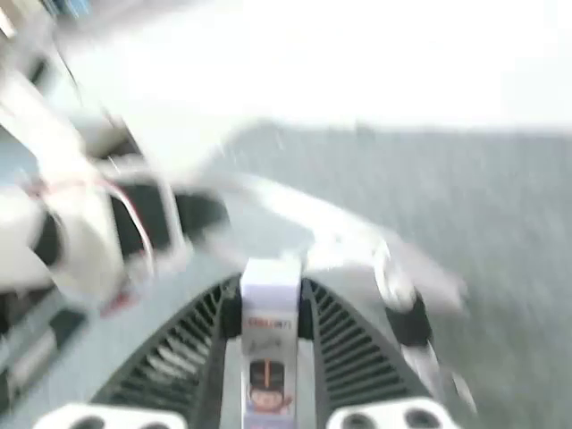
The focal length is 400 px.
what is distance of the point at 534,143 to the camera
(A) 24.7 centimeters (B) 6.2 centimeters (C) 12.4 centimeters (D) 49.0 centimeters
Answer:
(D)
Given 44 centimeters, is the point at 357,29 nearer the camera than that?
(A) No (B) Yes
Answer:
(A)
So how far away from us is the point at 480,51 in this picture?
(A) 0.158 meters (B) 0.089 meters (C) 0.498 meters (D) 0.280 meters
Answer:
(C)
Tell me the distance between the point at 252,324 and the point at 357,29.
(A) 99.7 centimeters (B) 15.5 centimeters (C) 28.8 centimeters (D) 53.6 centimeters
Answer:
(D)
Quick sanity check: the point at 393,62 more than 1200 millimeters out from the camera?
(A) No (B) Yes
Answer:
(A)
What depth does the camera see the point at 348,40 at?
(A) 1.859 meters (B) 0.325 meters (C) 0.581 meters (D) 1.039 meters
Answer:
(C)
